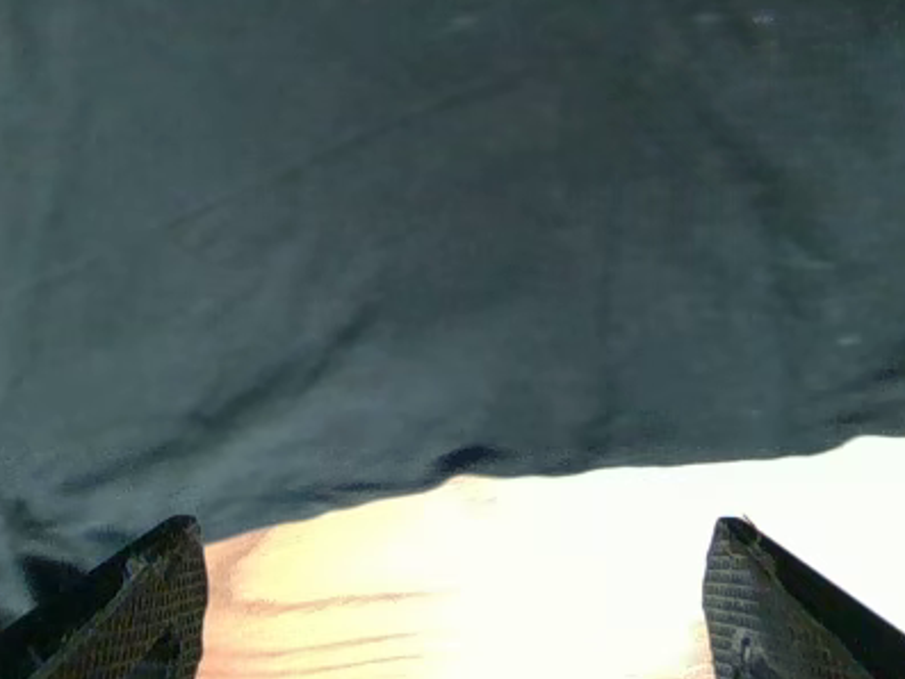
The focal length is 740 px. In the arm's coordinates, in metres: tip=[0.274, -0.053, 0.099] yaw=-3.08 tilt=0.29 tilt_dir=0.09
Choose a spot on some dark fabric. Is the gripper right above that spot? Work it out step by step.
Dark fabric: at (281, 208)
Going straight down, the gripper lands at: (579, 263)
Offset right in the picture: about -0.087 m
Offset up in the picture: about 0.007 m
Picture right, in the arm's axes = (cos(yaw), sin(yaw)) = (cos(-3.08), sin(-3.08)) = (-0.998, -0.062)
Picture up, in the arm's axes = (-sin(yaw), cos(yaw)) = (0.062, -0.998)
Move = offset right * picture right + offset up * picture up = -0.087 * (-0.998, -0.062) + 0.007 * (0.062, -0.998) = (0.087, -0.002) m
Target = tip + move = (0.274, -0.053) + (0.087, -0.002) = (0.361, -0.055) m
Length of the move = sqrt(0.087^2 + (-0.002)^2) = 0.087 m
Lined up (within 0.02 m)? 0.087 >= 0.02, so no
